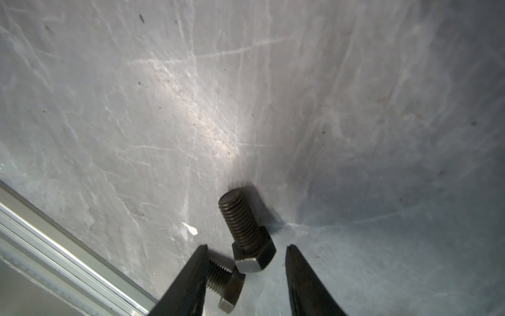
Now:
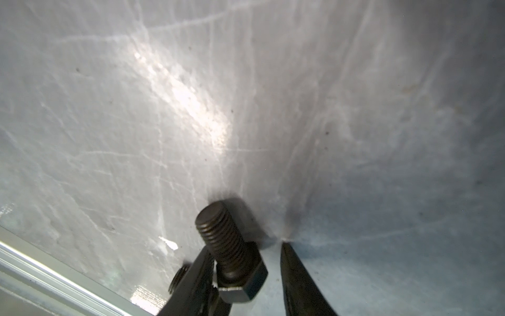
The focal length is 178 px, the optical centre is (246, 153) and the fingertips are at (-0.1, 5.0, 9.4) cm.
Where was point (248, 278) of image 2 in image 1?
[260, 251]
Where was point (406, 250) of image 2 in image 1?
[392, 233]
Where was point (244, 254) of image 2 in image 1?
[257, 232]
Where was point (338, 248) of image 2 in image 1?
[335, 232]
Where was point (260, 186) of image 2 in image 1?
[271, 176]
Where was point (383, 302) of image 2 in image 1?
[377, 287]
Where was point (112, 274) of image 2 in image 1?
[134, 261]
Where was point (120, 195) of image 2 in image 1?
[154, 184]
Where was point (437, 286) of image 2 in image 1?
[422, 269]
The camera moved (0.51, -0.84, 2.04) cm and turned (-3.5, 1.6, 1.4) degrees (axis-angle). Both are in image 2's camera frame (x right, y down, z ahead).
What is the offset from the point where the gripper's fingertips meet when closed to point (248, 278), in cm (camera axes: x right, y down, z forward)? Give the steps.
In image 1: (260, 251)
Lens distortion: small
Without the rotation = (260, 251) rotated by (3.5, -1.6, -1.4) degrees = (257, 237)
Shift in y = 237 − 278 = -41 px
Pixels from centre = 237 − 153 = 84 px
Depth = (focal length × move down − pixels from centre × move ahead) ÷ shift = (178 × (-0.84) − 84 × 2.04) ÷ (-41) = (-149.52 − 171.36) ÷ (-41) = -320.88 ÷ (-41) = 7.8 cm
Right of the camera ≈ 0.1 cm
Down from the camera ≈ 5.2 cm
Offset = (right, down, depth) − fingertips = (0.1, 5.2, 7.8) − (-0.1, 5.0, 9.4) = (0.2, 0.2, -1.6) cm
Between the fingers? yes
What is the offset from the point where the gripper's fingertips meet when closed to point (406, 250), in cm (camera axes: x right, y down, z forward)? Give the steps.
In image 1: (392, 233)
Lens distortion: small
Without the rotation = (392, 233) rotated by (3.5, -1.6, -1.4) degrees = (382, 215)
Shift in y = 215 − 250 = -35 px
Pixels from centre = 215 − 153 = 62 px
Depth = (focal length × move down − pixels from centre × move ahead) ÷ shift = (178 × (-0.84) − 62 × 2.04) ÷ (-35) = (-149.52 − 126.48) ÷ (-35) = -276 ÷ (-35) = 7.9 cm
Right of the camera ≈ 7.1 cm
Down from the camera ≈ 4.0 cm
Offset = (right, down, depth) − fingertips = (7.1, 4.0, 7.9) − (-0.1, 5.0, 9.4) = (7.2, -1.0, -1.5) cm
Between the fingers? no
